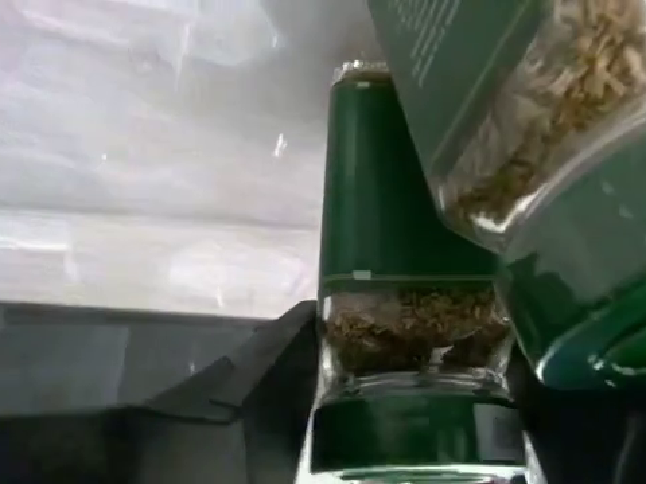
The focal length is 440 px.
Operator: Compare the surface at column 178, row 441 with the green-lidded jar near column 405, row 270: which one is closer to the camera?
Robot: The surface at column 178, row 441.
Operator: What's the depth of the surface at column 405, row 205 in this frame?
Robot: ~0.090 m.
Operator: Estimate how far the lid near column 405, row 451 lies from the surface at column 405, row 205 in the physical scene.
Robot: ~0.047 m.
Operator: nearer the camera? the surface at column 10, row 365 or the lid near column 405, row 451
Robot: The lid near column 405, row 451.
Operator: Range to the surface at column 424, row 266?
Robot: ~0.087 m.
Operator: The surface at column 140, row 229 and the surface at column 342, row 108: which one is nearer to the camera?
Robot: The surface at column 342, row 108.
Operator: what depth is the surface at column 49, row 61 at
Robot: ~0.132 m.
